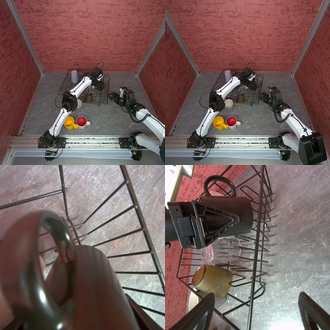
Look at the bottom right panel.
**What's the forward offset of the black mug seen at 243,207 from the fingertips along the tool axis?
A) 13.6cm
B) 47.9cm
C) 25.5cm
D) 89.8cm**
A

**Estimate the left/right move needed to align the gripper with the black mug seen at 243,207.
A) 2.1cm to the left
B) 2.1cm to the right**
A

